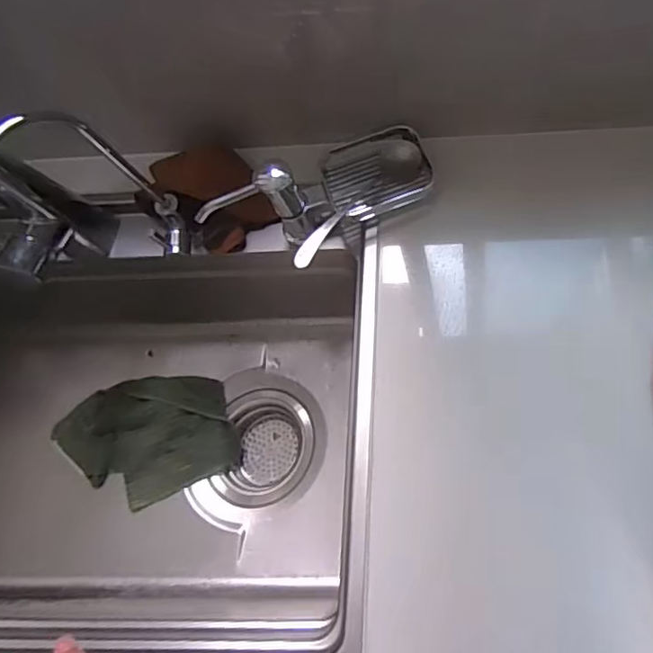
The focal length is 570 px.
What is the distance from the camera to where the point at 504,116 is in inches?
24.18

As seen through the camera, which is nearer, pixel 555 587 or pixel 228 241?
pixel 555 587

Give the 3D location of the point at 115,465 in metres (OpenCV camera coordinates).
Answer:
(-0.254, 0.164, 0.815)

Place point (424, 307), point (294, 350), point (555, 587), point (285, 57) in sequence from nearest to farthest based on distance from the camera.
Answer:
1. point (555, 587)
2. point (424, 307)
3. point (285, 57)
4. point (294, 350)

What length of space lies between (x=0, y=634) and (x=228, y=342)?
0.371 meters

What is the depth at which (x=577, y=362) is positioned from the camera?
0.519m

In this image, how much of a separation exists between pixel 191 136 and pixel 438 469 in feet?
1.473

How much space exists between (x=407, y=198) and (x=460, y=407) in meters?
0.234

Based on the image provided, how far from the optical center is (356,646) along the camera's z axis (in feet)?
1.630

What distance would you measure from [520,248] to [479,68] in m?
0.227

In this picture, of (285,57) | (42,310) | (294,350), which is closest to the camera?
(285,57)

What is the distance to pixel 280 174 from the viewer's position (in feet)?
1.857

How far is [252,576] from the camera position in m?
0.735

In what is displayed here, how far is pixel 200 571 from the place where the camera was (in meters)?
0.747

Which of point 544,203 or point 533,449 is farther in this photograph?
point 544,203

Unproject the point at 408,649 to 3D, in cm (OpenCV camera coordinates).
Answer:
(7.1, 25.1, 49.2)

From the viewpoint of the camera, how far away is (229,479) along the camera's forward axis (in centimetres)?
80.2

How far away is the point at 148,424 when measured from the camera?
806 mm

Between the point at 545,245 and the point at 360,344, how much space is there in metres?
0.217

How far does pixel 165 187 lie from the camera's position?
0.673 m

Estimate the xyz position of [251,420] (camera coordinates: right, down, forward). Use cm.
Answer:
(-9.4, 12.1, 84.8)

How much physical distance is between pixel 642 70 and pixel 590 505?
454 mm

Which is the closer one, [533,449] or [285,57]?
[533,449]
